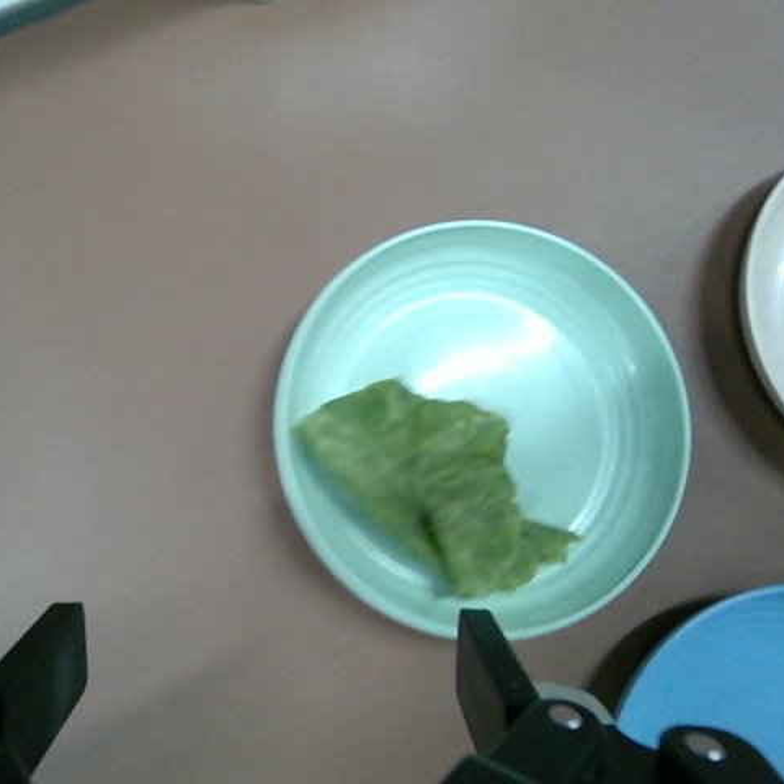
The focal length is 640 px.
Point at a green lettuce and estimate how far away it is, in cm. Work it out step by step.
Position in the image: (422, 461)
Edges: (362, 388), (534, 572)
Apparent size = sqrt((534 - 362)^2 + (572 - 388)^2) = 252 px
Real size: about 11.7 cm
Depth = focal length * real size / apparent size = 640 * 11.7 / 252 = 29.7 cm
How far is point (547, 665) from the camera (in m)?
0.307
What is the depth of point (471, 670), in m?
0.133
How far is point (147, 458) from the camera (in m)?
0.312
